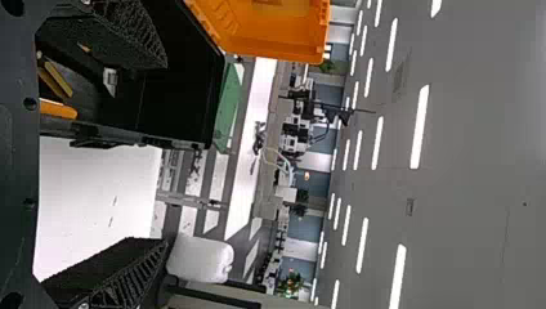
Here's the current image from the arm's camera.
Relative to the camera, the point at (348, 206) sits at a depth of 8.820 metres.
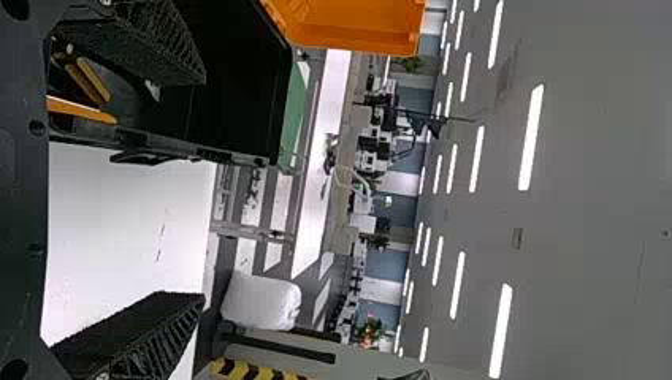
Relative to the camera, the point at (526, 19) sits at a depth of 5.039 metres.
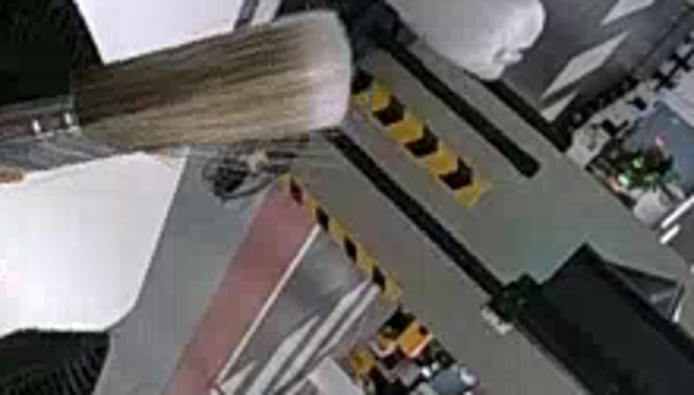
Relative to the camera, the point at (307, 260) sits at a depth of 4.884 metres.
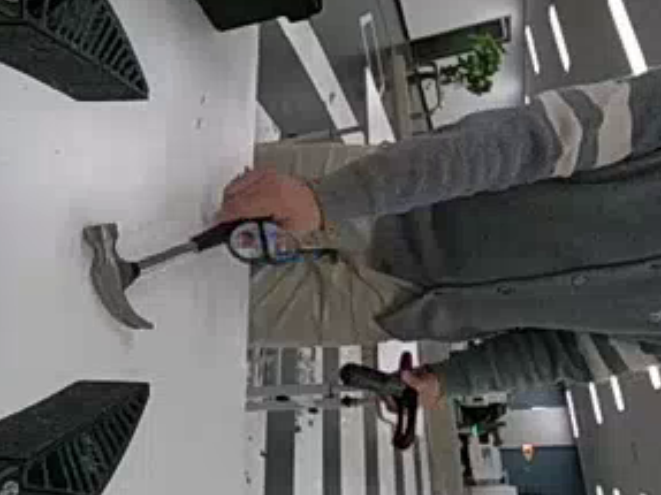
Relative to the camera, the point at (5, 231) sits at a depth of 0.340 metres.
